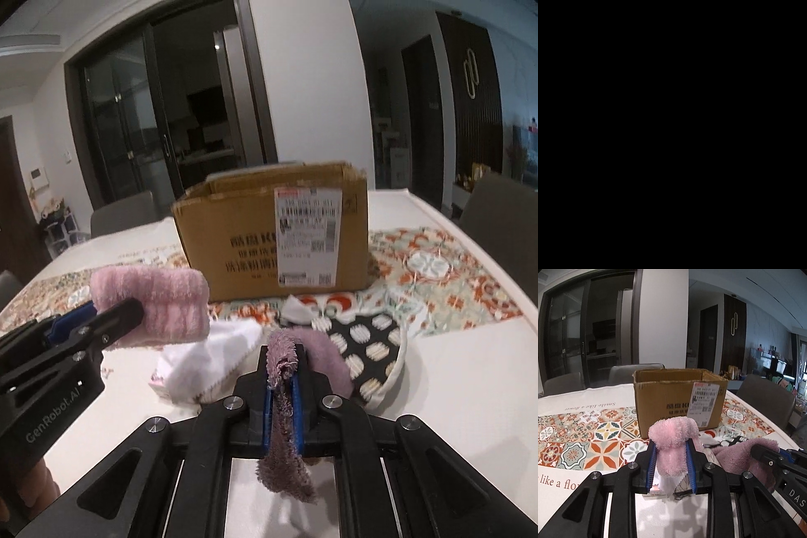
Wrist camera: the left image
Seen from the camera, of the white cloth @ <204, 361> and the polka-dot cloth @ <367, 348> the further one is the white cloth.
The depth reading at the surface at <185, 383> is 218 mm.
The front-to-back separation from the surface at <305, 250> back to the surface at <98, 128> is 1183 mm.
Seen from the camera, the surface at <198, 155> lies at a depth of 3458 mm.
